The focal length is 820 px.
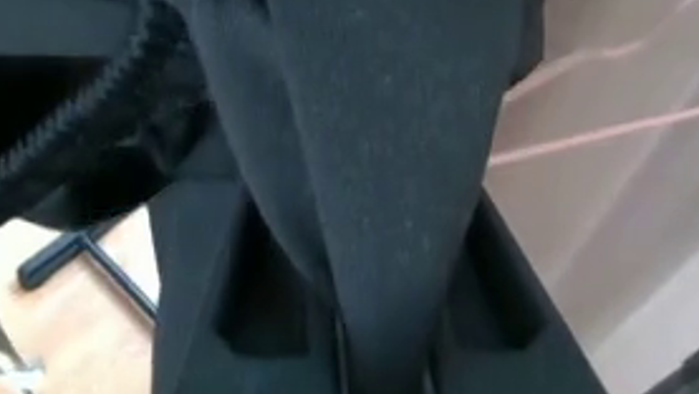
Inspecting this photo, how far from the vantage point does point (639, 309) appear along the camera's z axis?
100.2cm

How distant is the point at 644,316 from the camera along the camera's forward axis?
1001 mm

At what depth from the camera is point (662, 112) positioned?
2.655 feet

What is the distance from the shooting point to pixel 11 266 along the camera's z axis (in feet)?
4.34

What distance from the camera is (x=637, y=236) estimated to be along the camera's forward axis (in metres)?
0.94

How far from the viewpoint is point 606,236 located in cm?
98.7

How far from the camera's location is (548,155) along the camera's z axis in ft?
3.15
